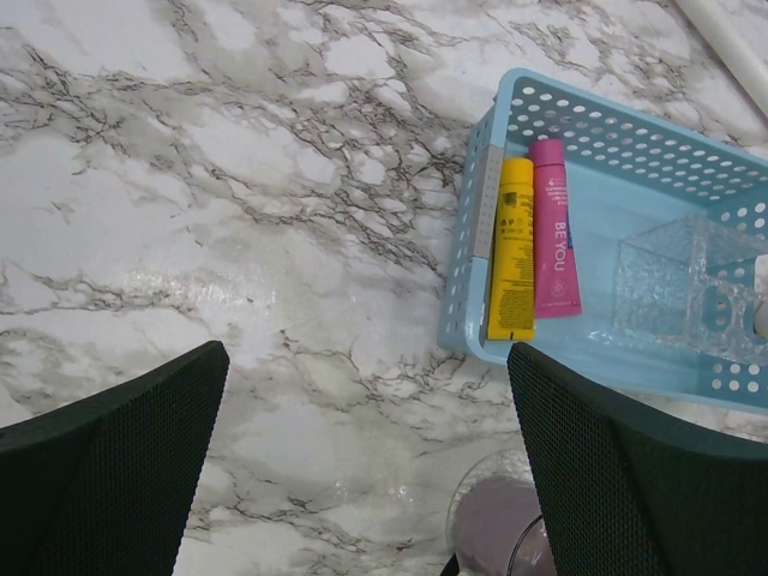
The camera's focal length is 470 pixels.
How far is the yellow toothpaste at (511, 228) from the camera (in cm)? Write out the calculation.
Physical span ~ 14.8 cm
Edge pixels: (511, 159), (511, 339)
Span in the image = 339 - 159 = 180 px
Depth = focal length * physical span / span in the image = 470 * 14.8 / 180 = 38.6 cm
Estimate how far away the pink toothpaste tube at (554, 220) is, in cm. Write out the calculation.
Physical span ~ 14.9 cm
Edge pixels: (551, 139), (558, 315)
Span in the image = sqrt((558 - 551)**2 + (315 - 139)**2) = 176 px
Depth = focal length * physical span / span in the image = 470 * 14.9 / 176 = 39.8 cm
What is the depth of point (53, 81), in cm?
32.4
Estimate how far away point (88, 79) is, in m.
0.330
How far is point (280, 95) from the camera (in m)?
0.367
